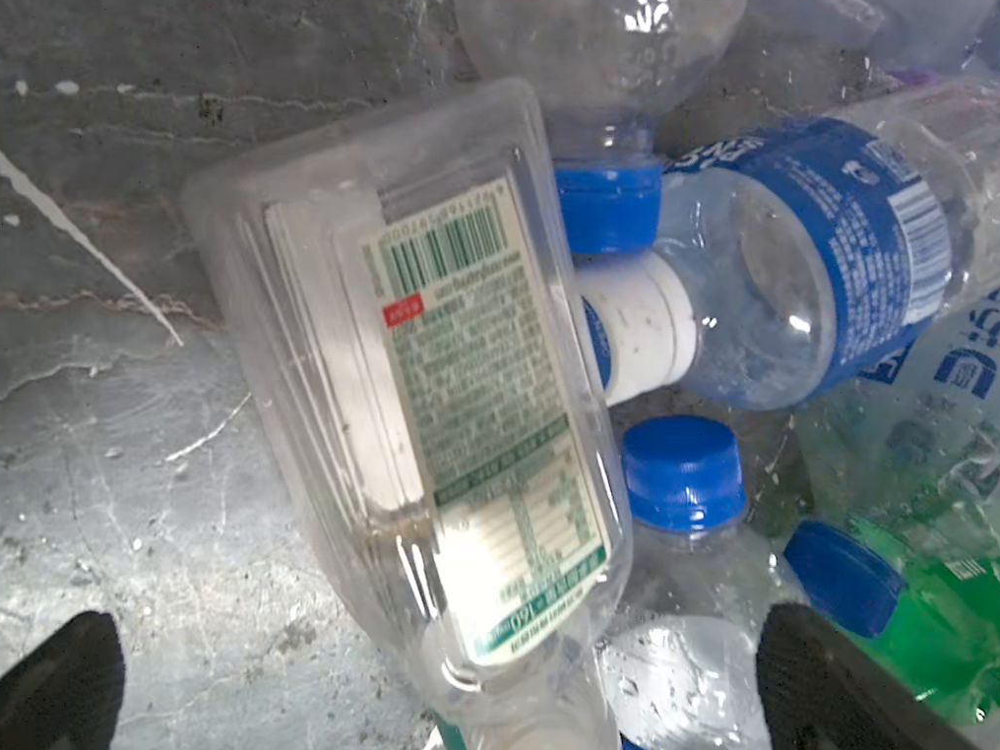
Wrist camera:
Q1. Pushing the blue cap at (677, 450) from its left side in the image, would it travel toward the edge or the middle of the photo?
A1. The edge.

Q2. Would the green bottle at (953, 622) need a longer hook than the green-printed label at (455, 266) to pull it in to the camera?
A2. Yes.

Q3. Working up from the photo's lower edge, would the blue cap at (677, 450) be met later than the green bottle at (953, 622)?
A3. Yes.

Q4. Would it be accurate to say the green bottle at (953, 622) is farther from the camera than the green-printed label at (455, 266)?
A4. Yes.

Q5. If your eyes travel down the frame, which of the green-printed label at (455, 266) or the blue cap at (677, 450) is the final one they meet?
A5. The blue cap.

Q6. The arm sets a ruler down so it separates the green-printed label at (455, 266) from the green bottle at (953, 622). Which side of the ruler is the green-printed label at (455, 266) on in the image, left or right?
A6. Left.

